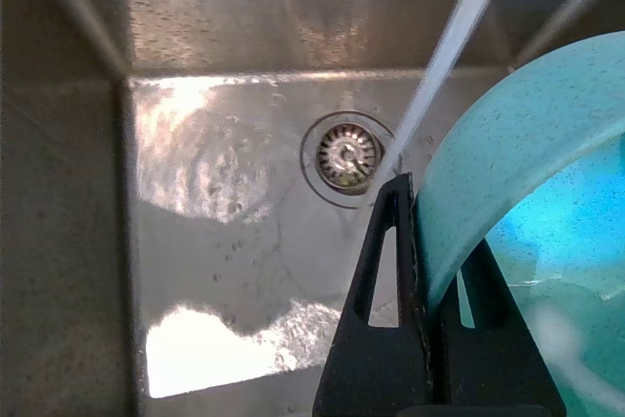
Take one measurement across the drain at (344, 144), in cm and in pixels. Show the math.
Real span ≈ 10.1 cm
Endpoints: (319, 196), (360, 113)
Span in the image = √((360 − 319)² + (196 − 113)²) = 93 px
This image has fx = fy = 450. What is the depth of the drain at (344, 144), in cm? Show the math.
Distance from the camera = focal length × real span ÷ span in the image = 450 × 10.1 ÷ 93 = 48.9 cm
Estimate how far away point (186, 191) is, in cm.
43.7
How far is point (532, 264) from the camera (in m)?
0.157
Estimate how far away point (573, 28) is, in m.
0.431
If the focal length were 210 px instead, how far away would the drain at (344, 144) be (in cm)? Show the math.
Distance from the camera = focal length × real span ÷ span in the image = 210 × 10.1 ÷ 93 = 22.8 cm
